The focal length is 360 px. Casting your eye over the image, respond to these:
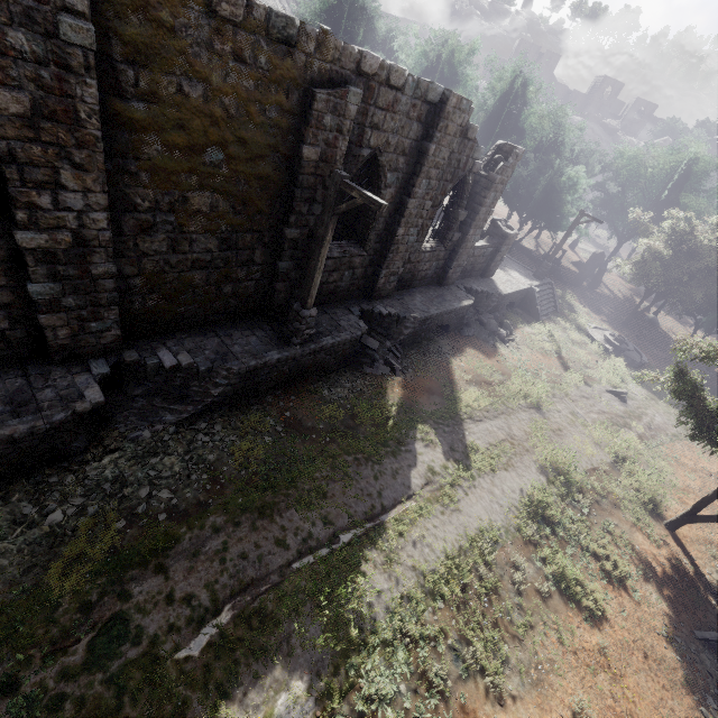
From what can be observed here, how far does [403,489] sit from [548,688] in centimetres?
464

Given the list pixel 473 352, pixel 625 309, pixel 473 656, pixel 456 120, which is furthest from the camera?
pixel 625 309

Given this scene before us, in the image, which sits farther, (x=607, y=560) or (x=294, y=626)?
(x=607, y=560)

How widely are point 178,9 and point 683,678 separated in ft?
54.4

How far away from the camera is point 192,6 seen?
5762mm

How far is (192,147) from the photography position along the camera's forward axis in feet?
23.0

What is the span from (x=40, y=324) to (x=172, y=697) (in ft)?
22.0

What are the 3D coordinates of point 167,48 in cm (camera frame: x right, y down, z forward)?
(-313, -507, 587)

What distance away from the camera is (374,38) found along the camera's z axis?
34.1 meters

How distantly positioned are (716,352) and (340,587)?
512 inches

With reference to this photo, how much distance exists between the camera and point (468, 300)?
1758 centimetres

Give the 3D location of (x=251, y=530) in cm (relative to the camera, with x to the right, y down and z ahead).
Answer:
(-220, 351, 736)

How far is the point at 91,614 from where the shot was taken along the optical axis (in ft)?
18.2

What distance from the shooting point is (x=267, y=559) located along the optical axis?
7055 millimetres

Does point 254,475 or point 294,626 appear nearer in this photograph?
point 294,626

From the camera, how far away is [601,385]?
62.6ft

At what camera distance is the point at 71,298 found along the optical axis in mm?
6941

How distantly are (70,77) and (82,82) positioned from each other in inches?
5.7

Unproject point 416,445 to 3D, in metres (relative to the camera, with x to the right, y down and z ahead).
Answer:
(1.75, 2.63, 10.86)

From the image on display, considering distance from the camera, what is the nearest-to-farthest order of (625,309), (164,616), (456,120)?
(164,616) → (456,120) → (625,309)

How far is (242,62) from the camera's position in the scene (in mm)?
6699

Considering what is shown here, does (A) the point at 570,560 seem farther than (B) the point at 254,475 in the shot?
Yes

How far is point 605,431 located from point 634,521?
436 cm
